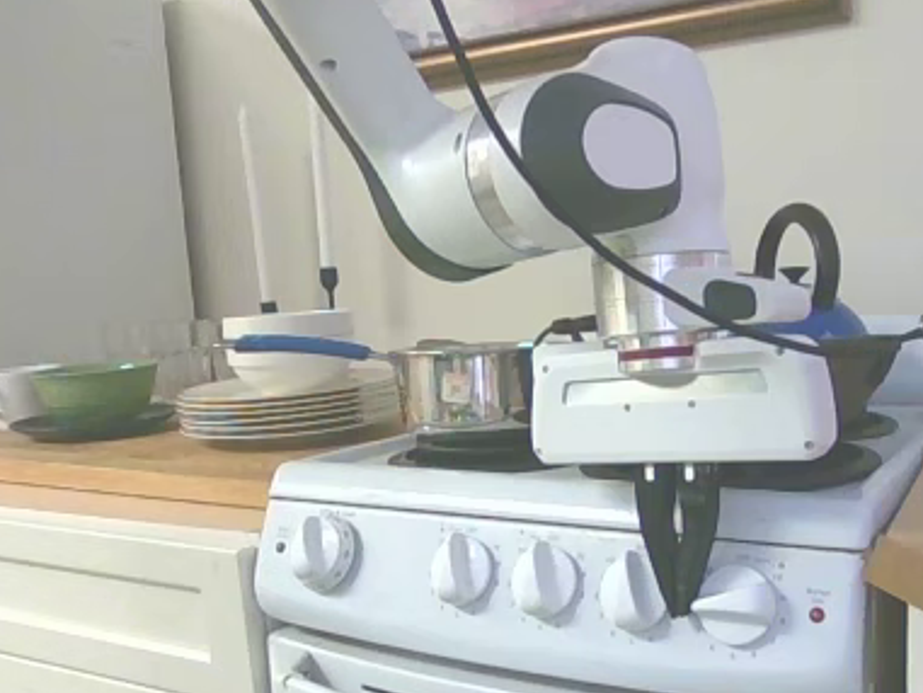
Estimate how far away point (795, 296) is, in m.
0.553
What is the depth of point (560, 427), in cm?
62.9
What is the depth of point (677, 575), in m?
0.603
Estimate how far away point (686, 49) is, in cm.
56.9
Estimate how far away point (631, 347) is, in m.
0.583
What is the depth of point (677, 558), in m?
0.595
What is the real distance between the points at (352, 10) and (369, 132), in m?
0.065
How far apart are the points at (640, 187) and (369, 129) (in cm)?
16.3
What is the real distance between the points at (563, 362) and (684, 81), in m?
0.188
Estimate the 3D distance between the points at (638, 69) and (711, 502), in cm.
26.2
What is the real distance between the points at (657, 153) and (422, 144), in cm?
13.7
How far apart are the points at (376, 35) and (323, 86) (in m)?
0.042
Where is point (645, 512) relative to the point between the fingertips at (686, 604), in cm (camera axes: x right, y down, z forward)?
-2.6, -5.8, -0.1
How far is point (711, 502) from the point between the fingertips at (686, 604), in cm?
6.8
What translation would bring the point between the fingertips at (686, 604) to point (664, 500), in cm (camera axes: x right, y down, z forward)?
-1.5, -6.7, -0.9
